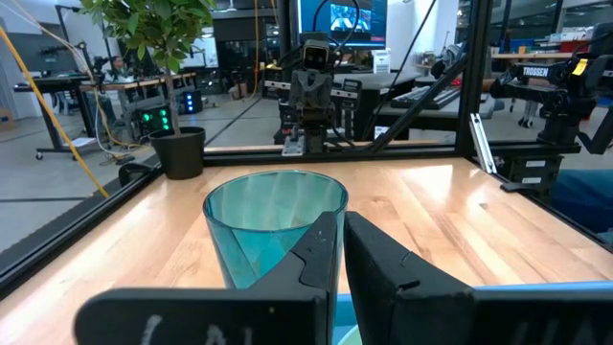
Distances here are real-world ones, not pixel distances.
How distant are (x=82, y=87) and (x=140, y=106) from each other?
38.68 inches

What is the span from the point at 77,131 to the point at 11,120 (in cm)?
155.2

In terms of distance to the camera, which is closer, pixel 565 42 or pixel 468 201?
pixel 468 201

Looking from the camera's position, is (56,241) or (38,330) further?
(56,241)

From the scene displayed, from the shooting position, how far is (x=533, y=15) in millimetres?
4389

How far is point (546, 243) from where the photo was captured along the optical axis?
1.328ft

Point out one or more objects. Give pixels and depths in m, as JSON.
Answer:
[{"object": "lit screen", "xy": [341, 15], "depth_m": 1.198}]

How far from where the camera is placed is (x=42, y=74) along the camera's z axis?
3631 mm

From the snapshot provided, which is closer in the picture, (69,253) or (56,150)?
(69,253)

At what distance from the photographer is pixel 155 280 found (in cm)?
37.2

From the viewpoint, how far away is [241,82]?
524.7 centimetres

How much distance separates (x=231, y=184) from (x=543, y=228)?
455mm

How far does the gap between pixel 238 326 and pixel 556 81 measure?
896mm

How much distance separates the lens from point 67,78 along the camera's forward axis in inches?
143.34

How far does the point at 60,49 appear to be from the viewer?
3694mm

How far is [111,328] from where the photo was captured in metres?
0.036

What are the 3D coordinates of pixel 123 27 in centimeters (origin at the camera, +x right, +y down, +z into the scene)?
(-35.1, -27.9, 57.9)

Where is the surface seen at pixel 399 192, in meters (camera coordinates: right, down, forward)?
(0.170, 0.031, 0.583)
